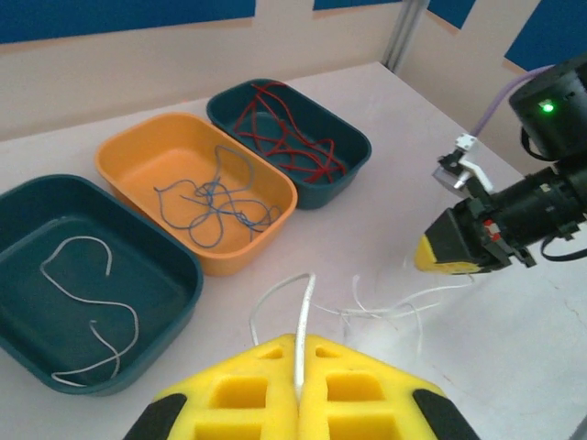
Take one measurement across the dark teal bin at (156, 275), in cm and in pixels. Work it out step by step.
Actual size ≈ 17.2 cm
Opposite edges: (22, 364), (127, 209)
Size in the image = √((127 − 22)² + (364 − 209)²) = 187 px
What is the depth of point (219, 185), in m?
0.523
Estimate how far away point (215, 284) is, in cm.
43.2
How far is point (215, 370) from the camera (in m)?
0.072
